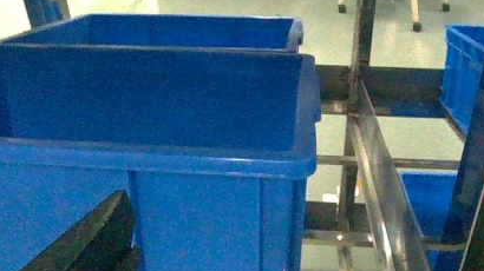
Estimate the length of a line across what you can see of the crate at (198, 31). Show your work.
Physical size ≈ 48.4 cm
Edges: (42, 27), (303, 35)
Size in the image = sqrt((303 - 42)^2 + (35 - 27)^2) = 261 px
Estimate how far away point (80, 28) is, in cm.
96.6
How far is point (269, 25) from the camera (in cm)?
101.2
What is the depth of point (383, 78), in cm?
105.6
